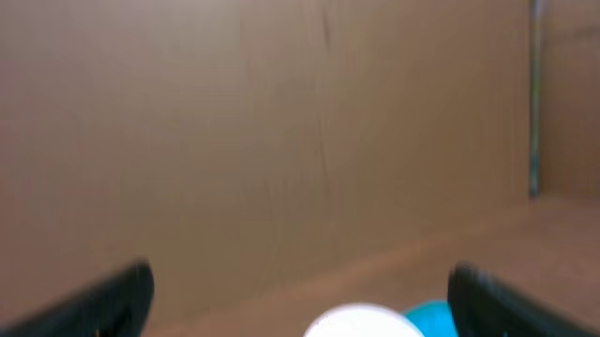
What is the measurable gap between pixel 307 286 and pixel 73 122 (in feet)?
1.705

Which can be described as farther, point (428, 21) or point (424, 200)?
point (424, 200)

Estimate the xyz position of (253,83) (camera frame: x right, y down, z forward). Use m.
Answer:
(-0.093, -0.169, 0.600)

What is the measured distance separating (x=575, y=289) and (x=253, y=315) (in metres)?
0.548

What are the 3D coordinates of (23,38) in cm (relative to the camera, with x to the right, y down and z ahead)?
(-42.8, -20.2, 46.7)

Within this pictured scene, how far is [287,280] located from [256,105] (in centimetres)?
36.8

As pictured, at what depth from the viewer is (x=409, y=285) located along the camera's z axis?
1.864ft

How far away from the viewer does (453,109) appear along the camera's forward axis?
2.571 feet

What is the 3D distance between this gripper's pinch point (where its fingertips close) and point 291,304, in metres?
0.520

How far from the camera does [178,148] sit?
1.898ft

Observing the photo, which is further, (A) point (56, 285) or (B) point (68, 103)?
(A) point (56, 285)

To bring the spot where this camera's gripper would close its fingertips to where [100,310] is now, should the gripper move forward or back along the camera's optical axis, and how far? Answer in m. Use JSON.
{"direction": "back", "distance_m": 0.025}

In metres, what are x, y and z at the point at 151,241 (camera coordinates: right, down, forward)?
(-0.293, 0.141, 0.595)

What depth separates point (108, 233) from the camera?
0.566 metres

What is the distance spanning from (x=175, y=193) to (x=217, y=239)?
13.0cm

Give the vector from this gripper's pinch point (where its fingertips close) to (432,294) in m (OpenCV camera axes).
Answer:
(0.235, 0.189, 0.443)

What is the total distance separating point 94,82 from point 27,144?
147mm

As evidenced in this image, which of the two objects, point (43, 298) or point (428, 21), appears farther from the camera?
point (428, 21)

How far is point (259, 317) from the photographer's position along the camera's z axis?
1.794 ft

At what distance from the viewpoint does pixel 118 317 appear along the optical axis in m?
0.079

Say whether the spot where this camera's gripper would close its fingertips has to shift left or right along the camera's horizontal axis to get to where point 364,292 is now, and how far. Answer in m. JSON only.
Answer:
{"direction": "right", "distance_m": 0.120}

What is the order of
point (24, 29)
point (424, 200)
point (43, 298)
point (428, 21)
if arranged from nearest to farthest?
point (24, 29), point (43, 298), point (428, 21), point (424, 200)

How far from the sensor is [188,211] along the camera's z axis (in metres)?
0.609

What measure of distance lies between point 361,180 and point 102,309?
691 millimetres

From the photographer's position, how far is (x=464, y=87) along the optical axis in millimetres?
781

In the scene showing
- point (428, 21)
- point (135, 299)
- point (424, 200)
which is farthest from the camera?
point (424, 200)

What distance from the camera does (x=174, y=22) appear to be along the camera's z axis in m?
0.532
